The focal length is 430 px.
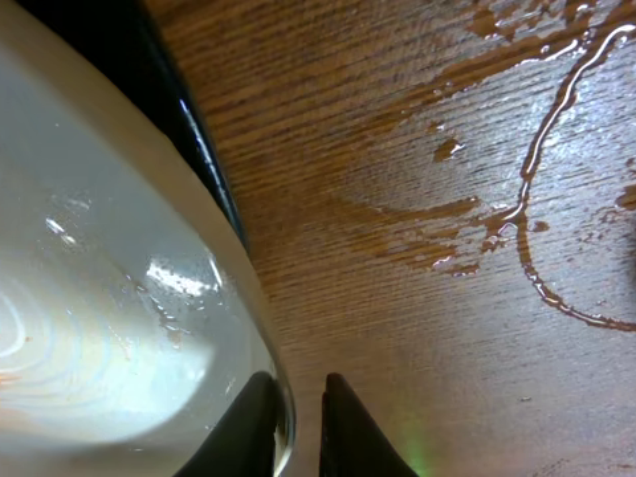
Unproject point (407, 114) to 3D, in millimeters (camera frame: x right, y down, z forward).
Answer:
(19, -27, 94)

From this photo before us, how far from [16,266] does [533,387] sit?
0.18 m

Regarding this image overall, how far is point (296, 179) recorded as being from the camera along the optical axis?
4.05 inches

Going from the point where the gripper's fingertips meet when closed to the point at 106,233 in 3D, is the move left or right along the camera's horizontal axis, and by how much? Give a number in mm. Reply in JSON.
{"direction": "left", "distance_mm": 45}

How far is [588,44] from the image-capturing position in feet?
0.28

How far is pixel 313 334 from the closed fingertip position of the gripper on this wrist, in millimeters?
47

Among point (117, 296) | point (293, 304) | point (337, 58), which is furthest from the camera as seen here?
point (293, 304)

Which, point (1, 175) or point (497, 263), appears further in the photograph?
point (497, 263)

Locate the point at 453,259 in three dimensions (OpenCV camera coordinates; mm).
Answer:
(38, 6, 123)

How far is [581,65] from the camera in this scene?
0.09 metres

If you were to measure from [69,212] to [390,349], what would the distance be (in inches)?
4.21

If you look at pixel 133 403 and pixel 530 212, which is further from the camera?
pixel 133 403

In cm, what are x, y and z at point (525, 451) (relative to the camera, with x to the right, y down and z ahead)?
(9.8, 10.1, 20.8)

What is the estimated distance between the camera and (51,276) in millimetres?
108

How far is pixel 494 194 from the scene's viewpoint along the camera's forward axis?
0.359ft

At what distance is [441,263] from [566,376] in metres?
0.09

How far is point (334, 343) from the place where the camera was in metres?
0.15

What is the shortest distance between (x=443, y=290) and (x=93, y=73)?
107 mm

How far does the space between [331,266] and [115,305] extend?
0.06 meters

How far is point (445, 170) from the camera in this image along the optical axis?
10.4 cm

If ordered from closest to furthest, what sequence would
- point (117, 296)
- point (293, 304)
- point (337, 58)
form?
point (337, 58)
point (117, 296)
point (293, 304)

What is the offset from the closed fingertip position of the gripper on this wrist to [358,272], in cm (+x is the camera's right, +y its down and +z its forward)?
(1.6, -2.5, 2.9)

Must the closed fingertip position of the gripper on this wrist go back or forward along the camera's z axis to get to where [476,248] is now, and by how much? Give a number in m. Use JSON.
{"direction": "forward", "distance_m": 0.026}

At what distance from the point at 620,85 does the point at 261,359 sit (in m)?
0.10

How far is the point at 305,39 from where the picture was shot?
0.271 ft

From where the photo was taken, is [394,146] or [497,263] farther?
[497,263]

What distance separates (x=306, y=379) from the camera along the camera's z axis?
0.16 meters
